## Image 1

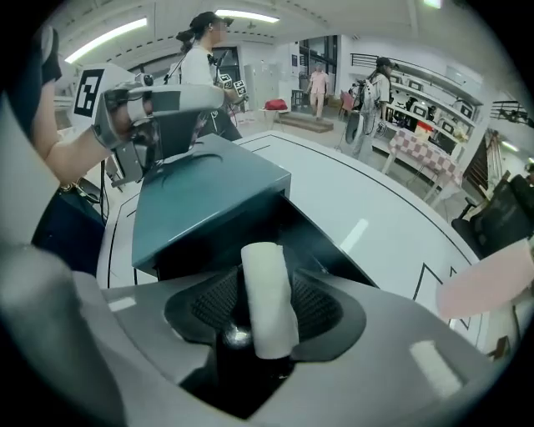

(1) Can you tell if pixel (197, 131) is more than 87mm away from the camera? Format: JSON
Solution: {"estimate": true}
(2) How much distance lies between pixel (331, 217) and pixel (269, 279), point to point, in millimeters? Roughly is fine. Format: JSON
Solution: {"estimate_mm": 125}
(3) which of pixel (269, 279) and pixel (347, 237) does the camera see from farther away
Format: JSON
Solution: {"estimate": "pixel (347, 237)"}
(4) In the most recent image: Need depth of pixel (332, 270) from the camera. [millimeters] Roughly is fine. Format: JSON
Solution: {"estimate_mm": 102}
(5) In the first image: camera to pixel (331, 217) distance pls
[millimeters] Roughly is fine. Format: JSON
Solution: {"estimate_mm": 167}
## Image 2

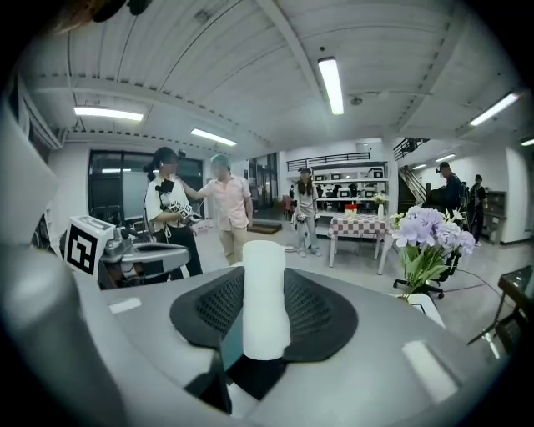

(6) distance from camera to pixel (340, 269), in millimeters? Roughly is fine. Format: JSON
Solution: {"estimate_mm": 1678}
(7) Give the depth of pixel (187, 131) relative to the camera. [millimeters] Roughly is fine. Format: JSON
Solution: {"estimate_mm": 2671}
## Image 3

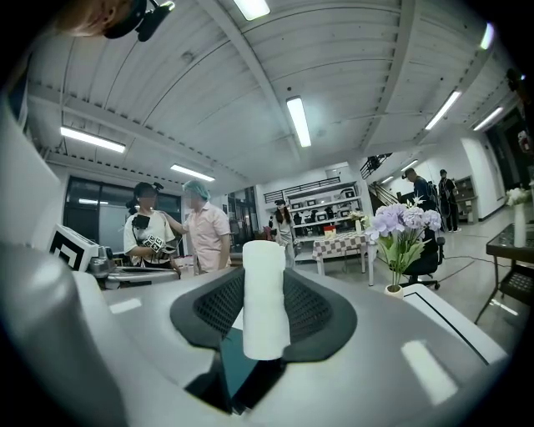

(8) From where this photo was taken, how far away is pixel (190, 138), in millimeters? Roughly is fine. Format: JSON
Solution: {"estimate_mm": 2078}
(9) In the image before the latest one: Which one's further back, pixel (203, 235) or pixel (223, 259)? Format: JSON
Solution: {"estimate": "pixel (203, 235)"}
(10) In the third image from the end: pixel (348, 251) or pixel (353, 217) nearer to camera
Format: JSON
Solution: {"estimate": "pixel (348, 251)"}
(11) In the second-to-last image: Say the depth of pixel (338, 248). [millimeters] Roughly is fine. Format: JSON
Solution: {"estimate_mm": 2368}
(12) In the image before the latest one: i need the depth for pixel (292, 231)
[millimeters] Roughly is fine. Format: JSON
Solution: {"estimate_mm": 3827}
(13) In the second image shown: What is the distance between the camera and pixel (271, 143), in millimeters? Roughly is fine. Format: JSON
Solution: {"estimate_mm": 4009}
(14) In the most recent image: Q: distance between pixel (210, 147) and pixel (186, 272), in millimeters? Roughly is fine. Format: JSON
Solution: {"estimate_mm": 3383}
